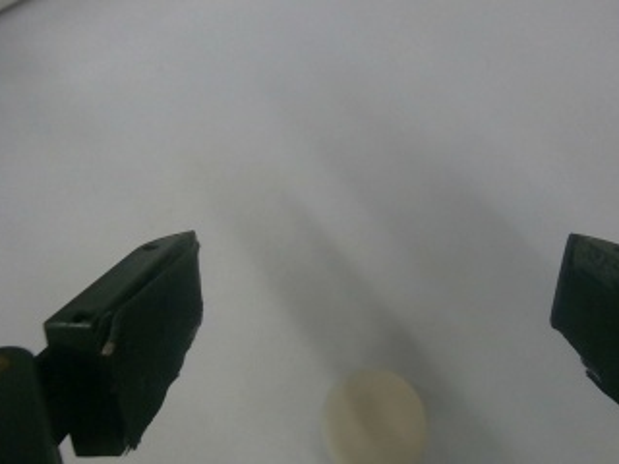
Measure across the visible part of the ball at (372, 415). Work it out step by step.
Actual span ≈ 3.7 cm
Edge pixels: (324, 415), (426, 415)
Span in pixels = 426 − 324 = 102 px
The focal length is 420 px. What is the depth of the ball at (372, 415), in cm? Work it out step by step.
Depth = focal length × actual span / span in pixels = 420 × 3.7 / 102 = 15.2 cm
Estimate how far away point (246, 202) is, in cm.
21.2
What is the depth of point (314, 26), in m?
0.25
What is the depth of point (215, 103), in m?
0.23
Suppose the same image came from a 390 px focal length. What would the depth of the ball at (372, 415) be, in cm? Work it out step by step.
Depth = focal length × actual span / span in pixels = 390 × 3.7 / 102 = 14.1 cm
